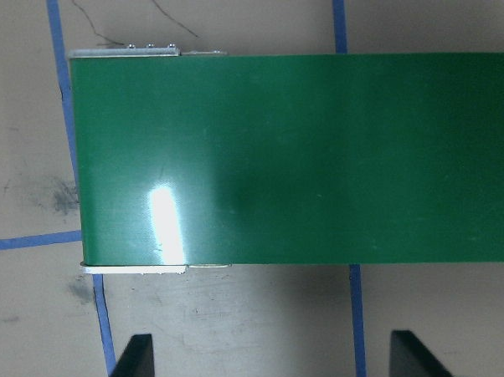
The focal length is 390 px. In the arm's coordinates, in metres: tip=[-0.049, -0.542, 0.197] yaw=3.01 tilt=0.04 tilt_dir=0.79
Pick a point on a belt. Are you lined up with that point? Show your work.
Belt: pixel (286, 160)
Where the gripper would land: (259, 255)
Offset right in the image ≈ 0.020 m
Offset up in the image ≈ 0.070 m
Image right, in the arm's axes = (cos(yaw), sin(yaw)) = (cos(3.01), sin(3.01)) = (-0.991, 0.131)
Image up, in the arm's axes = (-sin(yaw), cos(yaw)) = (-0.131, -0.991)
Move = offset right × image right + offset up × image up = 0.020 × (-0.991, 0.131) + 0.070 × (-0.131, -0.991) = (-0.029, -0.067) m
Goal = tip + move = (-0.049, -0.542) + (-0.029, -0.067) = (-0.078, -0.609) m
Length of the move = √((-0.029)² + (-0.067)²) = 0.073 m
Lined up (within 0.02 m)? 0.073 ≥ 0.02, so no
